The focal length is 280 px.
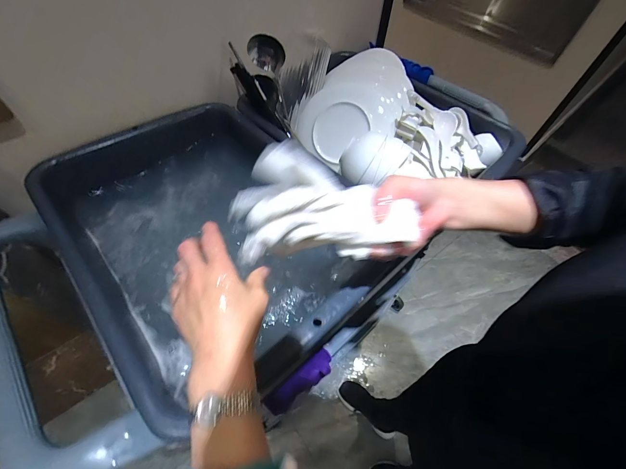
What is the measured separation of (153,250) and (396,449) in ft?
3.715

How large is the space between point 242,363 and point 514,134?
0.633 metres

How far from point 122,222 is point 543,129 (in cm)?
207.7

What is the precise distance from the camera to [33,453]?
27.9 cm

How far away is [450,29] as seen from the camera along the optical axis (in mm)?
1472

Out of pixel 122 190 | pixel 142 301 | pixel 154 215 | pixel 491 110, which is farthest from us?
pixel 491 110

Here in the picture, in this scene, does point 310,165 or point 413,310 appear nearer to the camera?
point 310,165

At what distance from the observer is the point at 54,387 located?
1128 mm

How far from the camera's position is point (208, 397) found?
202mm

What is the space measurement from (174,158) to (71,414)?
121.7cm

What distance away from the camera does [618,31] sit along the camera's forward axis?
1227mm

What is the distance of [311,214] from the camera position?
276 millimetres

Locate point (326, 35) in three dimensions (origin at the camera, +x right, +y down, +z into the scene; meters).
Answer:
(0.040, -0.579, 0.812)

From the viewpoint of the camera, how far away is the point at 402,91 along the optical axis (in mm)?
591

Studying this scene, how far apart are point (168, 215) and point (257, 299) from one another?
32.1 cm

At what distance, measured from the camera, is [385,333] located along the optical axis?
1316 mm

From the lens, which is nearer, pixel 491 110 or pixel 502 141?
pixel 502 141

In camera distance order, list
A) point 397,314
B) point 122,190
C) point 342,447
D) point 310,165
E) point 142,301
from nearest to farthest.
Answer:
point 310,165
point 142,301
point 122,190
point 342,447
point 397,314

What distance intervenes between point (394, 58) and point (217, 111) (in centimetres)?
42.1

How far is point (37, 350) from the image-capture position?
1158 mm

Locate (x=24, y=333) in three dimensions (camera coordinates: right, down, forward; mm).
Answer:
(-1169, 403, 1131)

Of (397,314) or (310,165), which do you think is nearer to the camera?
(310,165)

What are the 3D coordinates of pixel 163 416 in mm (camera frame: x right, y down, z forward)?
(-144, 175, 268)
